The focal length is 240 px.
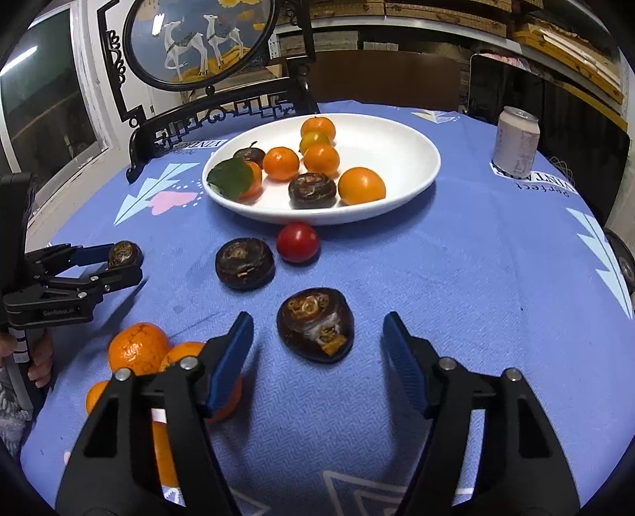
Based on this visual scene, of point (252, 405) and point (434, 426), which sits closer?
point (434, 426)

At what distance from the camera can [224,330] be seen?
0.469 feet

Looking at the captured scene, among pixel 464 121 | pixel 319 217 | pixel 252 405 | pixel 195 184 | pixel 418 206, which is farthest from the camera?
pixel 464 121

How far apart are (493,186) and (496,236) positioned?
9.9cm

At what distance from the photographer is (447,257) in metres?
0.165

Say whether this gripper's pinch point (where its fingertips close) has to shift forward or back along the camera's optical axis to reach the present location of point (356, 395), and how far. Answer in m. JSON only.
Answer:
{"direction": "back", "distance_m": 0.020}

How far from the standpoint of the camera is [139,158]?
36.8cm

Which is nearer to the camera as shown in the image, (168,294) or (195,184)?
(168,294)

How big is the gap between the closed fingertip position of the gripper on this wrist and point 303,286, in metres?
0.036

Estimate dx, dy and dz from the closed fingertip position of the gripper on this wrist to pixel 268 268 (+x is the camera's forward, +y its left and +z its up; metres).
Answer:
(0.029, 0.034, 0.026)

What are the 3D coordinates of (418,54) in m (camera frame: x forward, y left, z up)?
(0.690, -0.414, 0.809)

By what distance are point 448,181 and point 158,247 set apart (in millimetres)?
316

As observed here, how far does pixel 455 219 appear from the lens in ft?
0.630

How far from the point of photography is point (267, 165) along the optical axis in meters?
0.232

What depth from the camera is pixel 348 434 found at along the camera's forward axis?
0.311 ft

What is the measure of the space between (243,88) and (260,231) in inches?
13.14

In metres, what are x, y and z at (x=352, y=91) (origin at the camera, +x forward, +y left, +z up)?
(0.920, -0.155, 0.719)

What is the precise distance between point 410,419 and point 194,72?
54.1 centimetres

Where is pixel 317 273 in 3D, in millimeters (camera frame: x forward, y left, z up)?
(168, 0, -15)

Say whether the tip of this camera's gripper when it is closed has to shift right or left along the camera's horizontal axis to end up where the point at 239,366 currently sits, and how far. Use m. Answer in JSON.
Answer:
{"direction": "left", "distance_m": 0.035}

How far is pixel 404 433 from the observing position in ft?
0.296

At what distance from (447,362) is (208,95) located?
0.499 m

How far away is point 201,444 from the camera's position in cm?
4.0

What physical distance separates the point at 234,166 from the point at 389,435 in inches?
8.58

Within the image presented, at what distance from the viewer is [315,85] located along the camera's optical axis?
0.954 m

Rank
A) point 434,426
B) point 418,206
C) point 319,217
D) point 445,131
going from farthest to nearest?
1. point 445,131
2. point 418,206
3. point 319,217
4. point 434,426

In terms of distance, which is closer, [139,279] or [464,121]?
[139,279]
